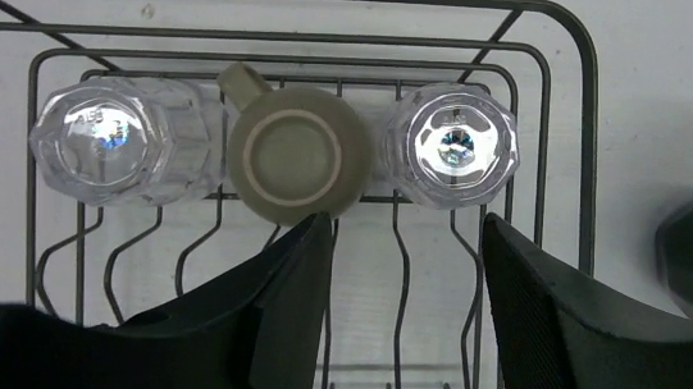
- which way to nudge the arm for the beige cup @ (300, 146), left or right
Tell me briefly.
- Left.
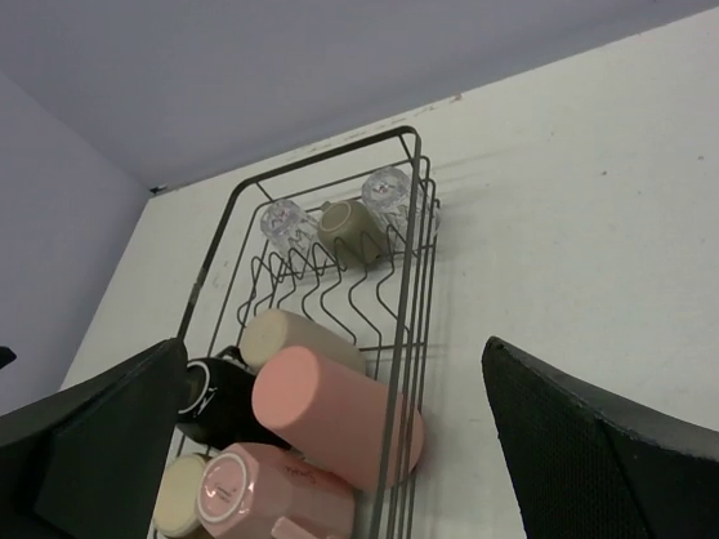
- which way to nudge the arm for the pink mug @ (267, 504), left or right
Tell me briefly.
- Left.
